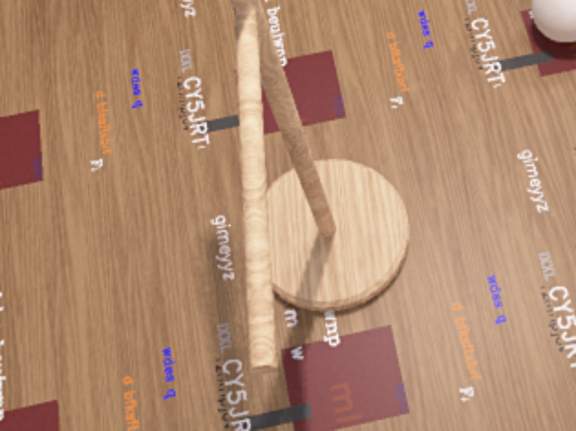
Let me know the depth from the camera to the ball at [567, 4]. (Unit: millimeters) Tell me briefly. The ball at [567, 4] sits 556 millimeters from the camera.
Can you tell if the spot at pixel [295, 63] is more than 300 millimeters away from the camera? Yes
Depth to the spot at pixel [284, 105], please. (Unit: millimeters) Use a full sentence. The distance between the lens and the spot at pixel [284, 105] is 408 millimeters.
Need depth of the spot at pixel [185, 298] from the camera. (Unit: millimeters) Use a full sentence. From where the picture was taken, the spot at pixel [185, 298] is about 570 millimeters away.
